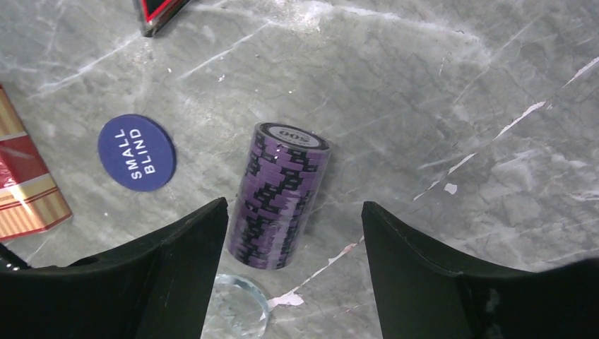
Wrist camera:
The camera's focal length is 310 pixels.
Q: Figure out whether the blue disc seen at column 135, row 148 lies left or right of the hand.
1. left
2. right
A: 1
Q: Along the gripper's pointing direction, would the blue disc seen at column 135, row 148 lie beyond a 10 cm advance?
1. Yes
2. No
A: 2
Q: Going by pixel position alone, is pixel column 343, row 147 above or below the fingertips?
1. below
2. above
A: 2
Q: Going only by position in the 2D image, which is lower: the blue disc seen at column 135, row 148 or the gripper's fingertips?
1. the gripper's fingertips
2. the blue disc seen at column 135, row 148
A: 1
